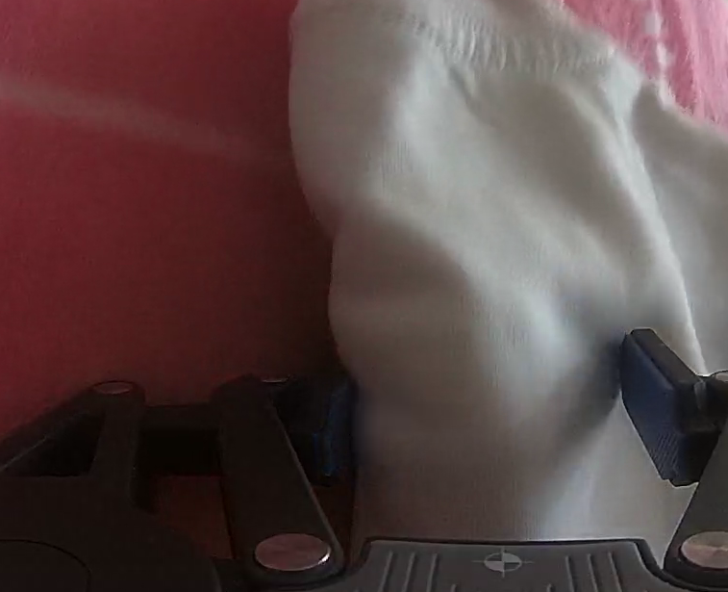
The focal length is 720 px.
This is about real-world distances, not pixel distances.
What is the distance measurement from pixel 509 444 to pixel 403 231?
0.041 meters

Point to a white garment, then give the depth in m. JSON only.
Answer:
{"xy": [503, 167], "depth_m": 0.143}

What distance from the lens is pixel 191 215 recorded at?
0.422ft

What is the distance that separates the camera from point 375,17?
0.127 metres

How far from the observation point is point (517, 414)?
4.91 inches

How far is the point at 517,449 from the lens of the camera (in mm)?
125

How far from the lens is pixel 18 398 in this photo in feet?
0.345

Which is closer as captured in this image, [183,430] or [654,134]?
[183,430]

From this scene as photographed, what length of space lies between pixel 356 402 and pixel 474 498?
2.7cm

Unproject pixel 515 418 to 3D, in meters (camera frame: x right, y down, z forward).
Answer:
(0.026, 0.022, 0.124)

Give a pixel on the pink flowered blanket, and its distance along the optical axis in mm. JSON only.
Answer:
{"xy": [117, 167], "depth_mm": 119}

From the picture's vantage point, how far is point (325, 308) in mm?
147

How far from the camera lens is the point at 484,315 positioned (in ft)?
0.407

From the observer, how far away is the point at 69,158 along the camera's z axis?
11.3 centimetres

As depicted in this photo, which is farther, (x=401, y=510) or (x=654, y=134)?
(x=654, y=134)

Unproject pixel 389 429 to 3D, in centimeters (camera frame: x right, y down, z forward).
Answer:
(0.4, 2.3, 12.4)

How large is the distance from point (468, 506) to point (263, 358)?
0.152 feet

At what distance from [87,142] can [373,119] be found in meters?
0.050

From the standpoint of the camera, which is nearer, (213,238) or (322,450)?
(322,450)
